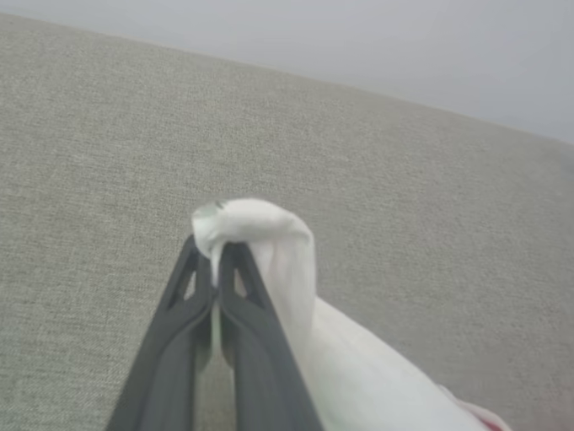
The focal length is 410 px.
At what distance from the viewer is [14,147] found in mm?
211

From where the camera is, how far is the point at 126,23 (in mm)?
511

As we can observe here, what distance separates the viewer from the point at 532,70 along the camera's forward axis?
2.037 ft

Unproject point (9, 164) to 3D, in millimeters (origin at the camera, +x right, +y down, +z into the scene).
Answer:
(-147, -28, 202)

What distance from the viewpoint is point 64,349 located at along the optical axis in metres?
0.151

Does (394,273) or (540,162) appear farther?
(540,162)

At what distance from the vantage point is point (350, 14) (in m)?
0.538

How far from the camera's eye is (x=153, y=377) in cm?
6.3

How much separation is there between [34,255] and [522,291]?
265mm

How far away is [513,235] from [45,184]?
0.294 metres

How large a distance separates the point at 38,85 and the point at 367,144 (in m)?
0.242

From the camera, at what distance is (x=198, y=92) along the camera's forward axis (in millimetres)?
312

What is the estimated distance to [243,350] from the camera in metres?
0.073

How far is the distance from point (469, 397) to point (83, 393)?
6.57 inches

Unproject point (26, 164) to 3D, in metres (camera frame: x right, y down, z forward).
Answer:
(-0.139, -0.027, 0.205)

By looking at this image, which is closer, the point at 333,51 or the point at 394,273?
the point at 394,273

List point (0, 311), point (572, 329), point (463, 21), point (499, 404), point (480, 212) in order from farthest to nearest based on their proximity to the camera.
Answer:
point (463, 21) > point (480, 212) > point (572, 329) > point (499, 404) > point (0, 311)
